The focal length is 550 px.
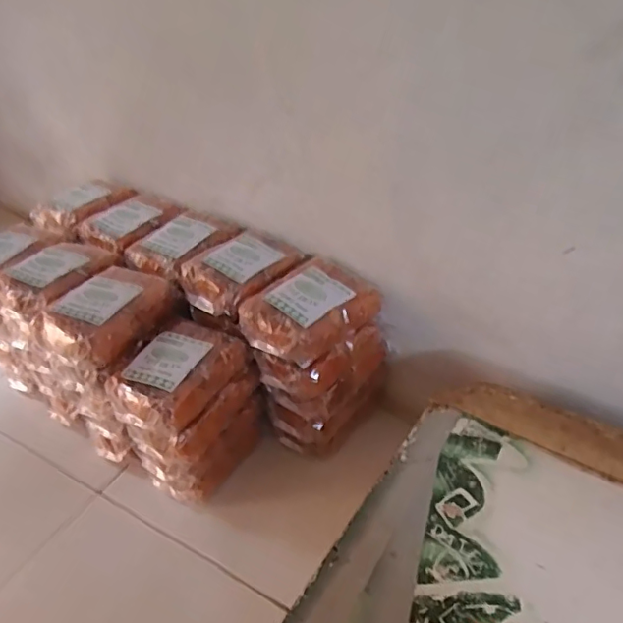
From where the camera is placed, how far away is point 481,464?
66.7 centimetres

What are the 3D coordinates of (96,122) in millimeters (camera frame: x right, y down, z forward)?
(-455, -400, 1167)

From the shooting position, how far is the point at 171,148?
1.022 meters

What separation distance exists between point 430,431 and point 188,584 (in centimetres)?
40.2

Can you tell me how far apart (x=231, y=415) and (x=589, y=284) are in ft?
1.688

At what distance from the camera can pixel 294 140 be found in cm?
78.9

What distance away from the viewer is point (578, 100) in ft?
1.657

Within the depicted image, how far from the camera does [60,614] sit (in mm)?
755

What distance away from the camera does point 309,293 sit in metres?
0.780

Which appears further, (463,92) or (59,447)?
(59,447)

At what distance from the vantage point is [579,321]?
63.4cm

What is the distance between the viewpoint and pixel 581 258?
593 millimetres

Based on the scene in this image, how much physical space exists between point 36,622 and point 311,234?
671 millimetres

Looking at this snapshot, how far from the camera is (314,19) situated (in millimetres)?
652

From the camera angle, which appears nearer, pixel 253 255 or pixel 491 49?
pixel 491 49

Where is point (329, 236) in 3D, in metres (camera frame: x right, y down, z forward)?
(0.028, -0.115, 0.843)

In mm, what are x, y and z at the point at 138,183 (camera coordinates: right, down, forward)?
(-358, -265, 1138)

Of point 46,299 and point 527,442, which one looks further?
point 46,299

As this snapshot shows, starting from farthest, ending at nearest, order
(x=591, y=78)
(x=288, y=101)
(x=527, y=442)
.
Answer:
1. (x=288, y=101)
2. (x=527, y=442)
3. (x=591, y=78)

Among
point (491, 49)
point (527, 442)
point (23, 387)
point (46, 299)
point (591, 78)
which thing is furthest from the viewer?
point (23, 387)

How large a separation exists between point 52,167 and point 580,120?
4.160ft

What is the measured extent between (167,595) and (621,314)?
68.5 centimetres

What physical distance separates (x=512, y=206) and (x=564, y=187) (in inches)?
2.59
